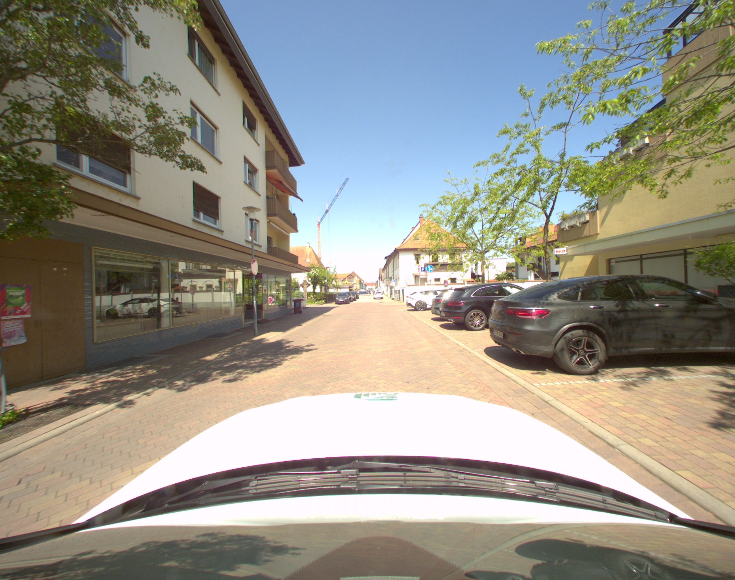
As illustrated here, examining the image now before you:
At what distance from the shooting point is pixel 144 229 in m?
6.26

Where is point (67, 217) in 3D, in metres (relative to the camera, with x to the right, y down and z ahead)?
(-4.19, -0.97, 3.78)

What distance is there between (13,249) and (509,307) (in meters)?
8.74

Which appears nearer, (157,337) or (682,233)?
(157,337)

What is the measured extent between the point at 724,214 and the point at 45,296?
58.3 feet

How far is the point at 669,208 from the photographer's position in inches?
484

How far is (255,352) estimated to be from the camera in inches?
292

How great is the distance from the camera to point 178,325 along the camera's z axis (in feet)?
28.4

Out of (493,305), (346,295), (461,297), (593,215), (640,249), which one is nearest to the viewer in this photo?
(493,305)

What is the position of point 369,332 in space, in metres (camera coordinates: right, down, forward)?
(-0.13, 1.56, 9.89)

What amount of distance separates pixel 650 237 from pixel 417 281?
2499 cm

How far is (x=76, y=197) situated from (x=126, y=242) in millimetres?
3902

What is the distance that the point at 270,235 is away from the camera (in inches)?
776

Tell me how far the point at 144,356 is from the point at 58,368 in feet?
5.34

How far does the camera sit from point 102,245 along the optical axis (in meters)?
6.34

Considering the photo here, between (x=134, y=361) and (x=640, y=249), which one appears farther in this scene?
(x=640, y=249)

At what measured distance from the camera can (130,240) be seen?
703 centimetres

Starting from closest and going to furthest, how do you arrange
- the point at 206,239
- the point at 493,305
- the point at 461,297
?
the point at 493,305 < the point at 206,239 < the point at 461,297

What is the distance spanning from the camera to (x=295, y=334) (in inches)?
409

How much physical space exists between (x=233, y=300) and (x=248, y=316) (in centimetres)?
332

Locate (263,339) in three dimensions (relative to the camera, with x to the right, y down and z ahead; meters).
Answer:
(-3.66, 1.70, 9.23)

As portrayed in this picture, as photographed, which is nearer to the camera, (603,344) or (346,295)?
(603,344)

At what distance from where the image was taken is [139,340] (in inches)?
285
